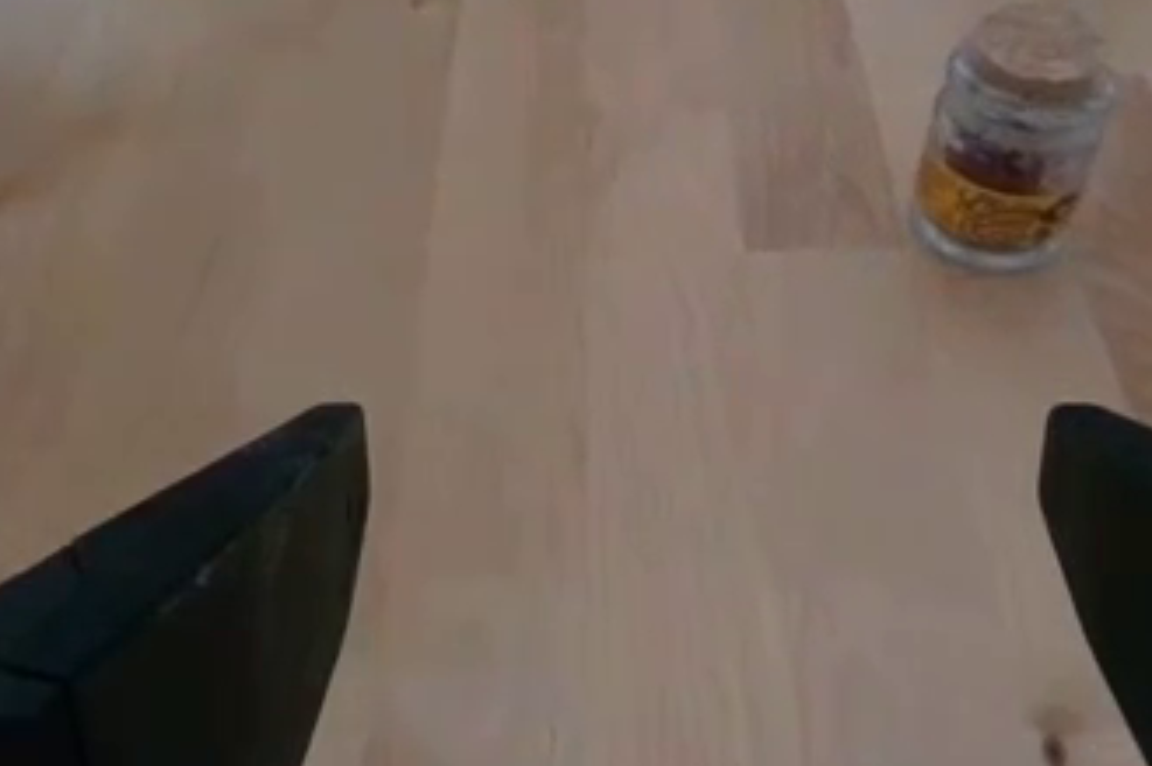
Q: What is the length of the small cork-topped jar at its widest or tallest, whichever is longer in meters? A rough figure will do.
A: Approx. 0.07 m.
Q: the small cork-topped jar how wide
(Unit: meters) A rough figure will do.
A: Approx. 0.04 m.
Q: Estimate the distance from the camera to the small cork-topped jar. (Unit: meters) A rough figure will do.
A: Approx. 0.26 m.
